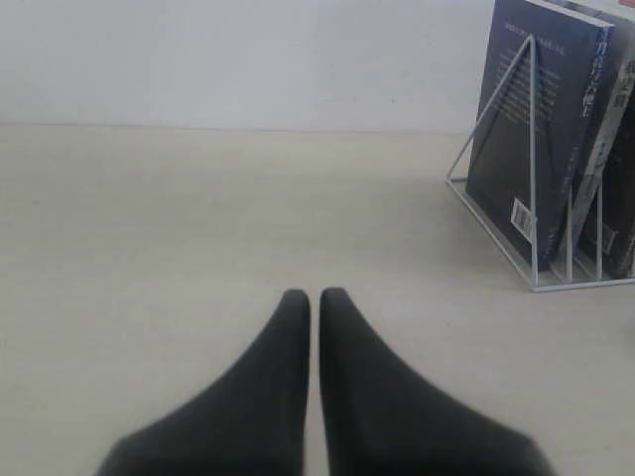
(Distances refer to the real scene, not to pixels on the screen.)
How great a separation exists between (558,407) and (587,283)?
145 millimetres

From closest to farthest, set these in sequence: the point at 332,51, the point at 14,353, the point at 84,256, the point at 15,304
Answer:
the point at 14,353 < the point at 15,304 < the point at 84,256 < the point at 332,51

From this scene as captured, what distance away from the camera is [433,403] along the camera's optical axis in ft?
0.23

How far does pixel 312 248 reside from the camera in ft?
1.50

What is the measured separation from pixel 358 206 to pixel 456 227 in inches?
4.05

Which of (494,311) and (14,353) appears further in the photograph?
(494,311)

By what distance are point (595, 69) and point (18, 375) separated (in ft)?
1.47

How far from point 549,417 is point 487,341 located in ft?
0.22

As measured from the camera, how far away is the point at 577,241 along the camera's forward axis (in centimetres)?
44.2

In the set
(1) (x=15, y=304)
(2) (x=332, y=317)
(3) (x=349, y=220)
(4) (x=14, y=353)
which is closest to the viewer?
(2) (x=332, y=317)

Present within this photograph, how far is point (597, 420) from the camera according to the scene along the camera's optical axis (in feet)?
1.03

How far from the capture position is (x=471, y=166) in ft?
1.75

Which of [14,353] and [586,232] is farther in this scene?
[586,232]

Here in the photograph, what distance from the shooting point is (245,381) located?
0.254 feet

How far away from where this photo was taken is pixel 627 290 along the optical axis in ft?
1.39

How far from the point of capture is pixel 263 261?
0.44 m

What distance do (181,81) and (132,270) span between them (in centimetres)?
32.1

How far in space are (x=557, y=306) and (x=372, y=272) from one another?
151 mm

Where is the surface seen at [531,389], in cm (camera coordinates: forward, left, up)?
(33.2, -14.5, -11.7)

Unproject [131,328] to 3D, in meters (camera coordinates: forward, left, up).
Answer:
(0.370, 0.138, -0.085)

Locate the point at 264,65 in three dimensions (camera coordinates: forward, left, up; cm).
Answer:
(64.1, 6.7, 19.7)

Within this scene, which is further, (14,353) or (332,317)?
(14,353)

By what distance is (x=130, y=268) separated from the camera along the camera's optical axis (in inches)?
16.83
